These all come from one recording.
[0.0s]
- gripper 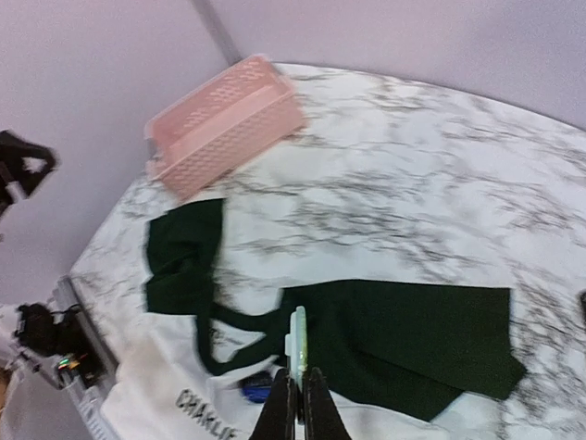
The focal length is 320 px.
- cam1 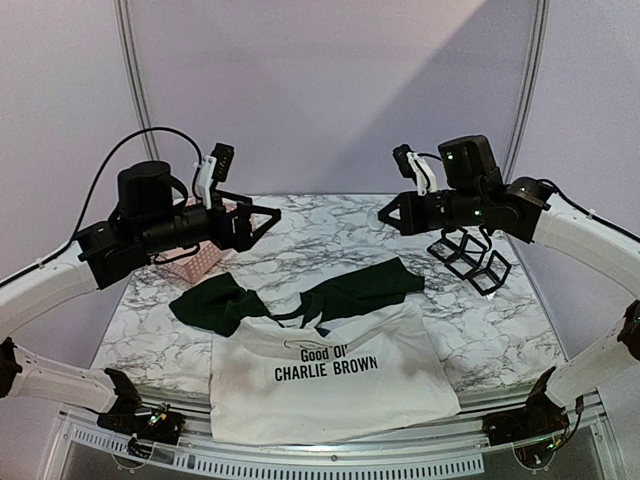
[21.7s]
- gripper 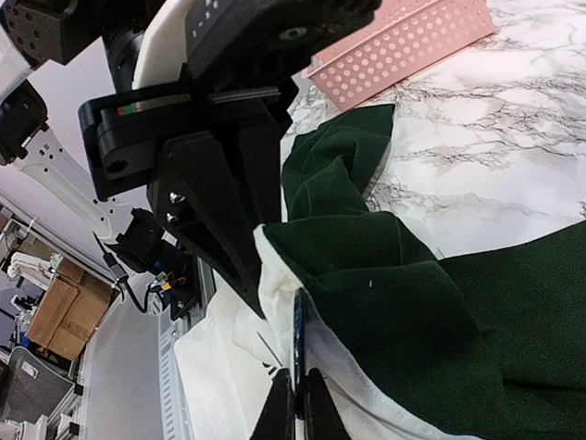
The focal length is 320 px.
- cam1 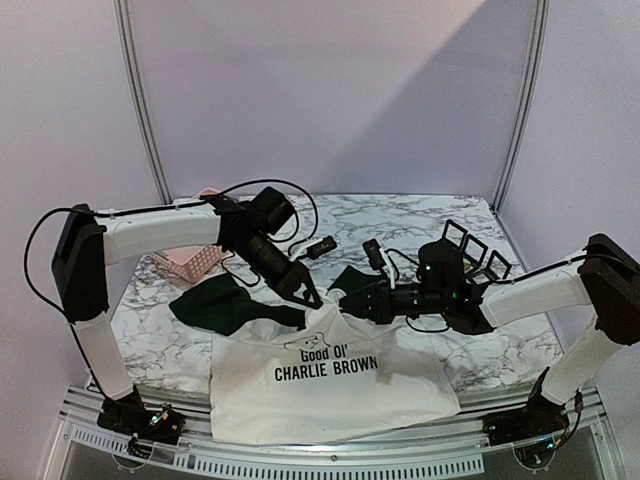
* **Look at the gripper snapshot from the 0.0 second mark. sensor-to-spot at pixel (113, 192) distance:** 67.2 centimeters
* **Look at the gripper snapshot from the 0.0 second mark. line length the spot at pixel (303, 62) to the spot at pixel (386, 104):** 26.6 centimeters
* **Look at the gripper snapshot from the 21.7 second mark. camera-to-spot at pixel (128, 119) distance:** 9.7 centimeters
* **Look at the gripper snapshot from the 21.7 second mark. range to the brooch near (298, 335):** 8.9 centimeters
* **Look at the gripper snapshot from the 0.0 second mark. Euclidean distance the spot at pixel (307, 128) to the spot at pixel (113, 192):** 48.2 centimeters
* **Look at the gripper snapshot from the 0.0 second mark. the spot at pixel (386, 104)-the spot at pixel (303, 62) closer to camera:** the spot at pixel (386, 104)
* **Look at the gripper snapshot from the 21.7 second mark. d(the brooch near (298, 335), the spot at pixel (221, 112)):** 8.6 centimeters
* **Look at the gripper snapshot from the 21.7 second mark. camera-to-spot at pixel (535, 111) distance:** 22.4 centimeters
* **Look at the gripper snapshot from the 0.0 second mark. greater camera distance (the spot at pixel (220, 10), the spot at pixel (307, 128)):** the spot at pixel (220, 10)
